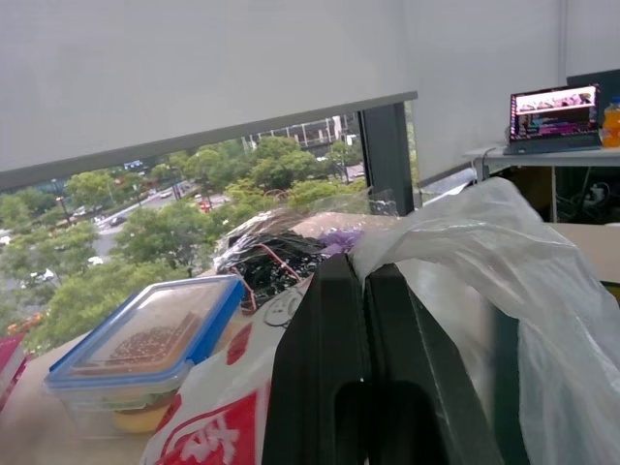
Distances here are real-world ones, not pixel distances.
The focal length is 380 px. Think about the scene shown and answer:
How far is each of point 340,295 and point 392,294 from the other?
10 mm

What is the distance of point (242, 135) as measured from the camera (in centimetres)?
80.0

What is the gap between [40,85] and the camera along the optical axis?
22.58 inches

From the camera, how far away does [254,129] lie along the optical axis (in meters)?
0.81

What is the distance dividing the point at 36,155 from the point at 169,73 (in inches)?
10.11

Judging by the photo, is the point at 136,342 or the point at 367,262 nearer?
the point at 367,262

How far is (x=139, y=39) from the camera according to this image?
641mm

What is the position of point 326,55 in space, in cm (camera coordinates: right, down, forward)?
(3.3, -41.6, 87.6)

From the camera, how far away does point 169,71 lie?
684 mm

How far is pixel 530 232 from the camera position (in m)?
0.11

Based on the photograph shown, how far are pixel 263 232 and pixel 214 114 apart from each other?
304 mm

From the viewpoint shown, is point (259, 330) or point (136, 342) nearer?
point (259, 330)

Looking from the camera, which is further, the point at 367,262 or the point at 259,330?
the point at 259,330

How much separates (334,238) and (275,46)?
470 millimetres

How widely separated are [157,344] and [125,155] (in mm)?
433

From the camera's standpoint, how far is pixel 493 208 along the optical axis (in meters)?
0.11

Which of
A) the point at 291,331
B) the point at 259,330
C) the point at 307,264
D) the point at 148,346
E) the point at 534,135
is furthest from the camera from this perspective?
the point at 534,135

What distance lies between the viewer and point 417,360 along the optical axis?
0.06m

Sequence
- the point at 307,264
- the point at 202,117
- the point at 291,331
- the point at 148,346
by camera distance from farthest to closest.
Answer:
the point at 202,117 > the point at 307,264 > the point at 148,346 > the point at 291,331

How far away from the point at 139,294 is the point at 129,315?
46 millimetres

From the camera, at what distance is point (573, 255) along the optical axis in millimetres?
108

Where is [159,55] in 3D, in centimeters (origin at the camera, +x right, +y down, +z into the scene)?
(-26.7, -31.9, 66.7)

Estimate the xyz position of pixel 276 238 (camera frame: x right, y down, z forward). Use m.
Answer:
(-0.050, 0.002, 0.539)
